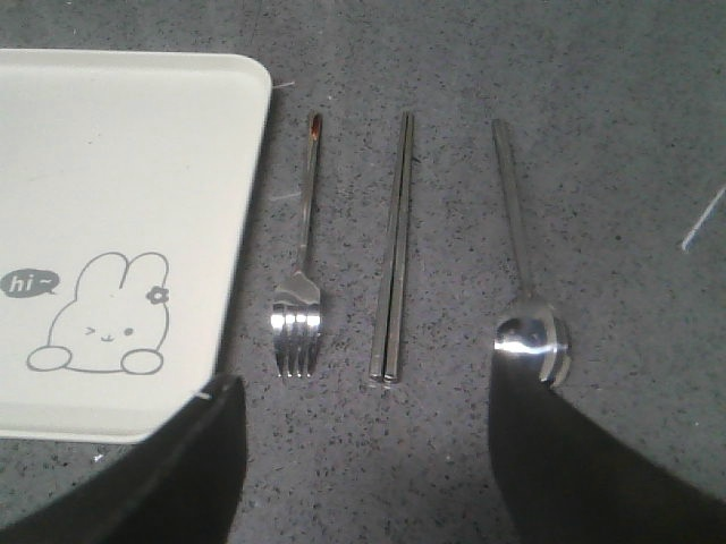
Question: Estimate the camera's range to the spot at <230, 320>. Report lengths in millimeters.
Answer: That's 290 millimeters.

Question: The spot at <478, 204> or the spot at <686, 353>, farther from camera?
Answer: It would be the spot at <478, 204>.

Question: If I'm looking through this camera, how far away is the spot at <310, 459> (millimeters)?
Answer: I'd estimate 250 millimeters.

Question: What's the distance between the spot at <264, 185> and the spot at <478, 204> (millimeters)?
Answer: About 129 millimeters.

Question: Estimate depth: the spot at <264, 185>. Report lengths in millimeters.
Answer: I'd estimate 340 millimeters.

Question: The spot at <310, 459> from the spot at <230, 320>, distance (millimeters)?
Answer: Estimated: 83 millimeters.

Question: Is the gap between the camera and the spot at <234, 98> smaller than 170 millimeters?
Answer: no

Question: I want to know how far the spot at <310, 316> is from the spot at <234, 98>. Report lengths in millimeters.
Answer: It comes to 178 millimeters.

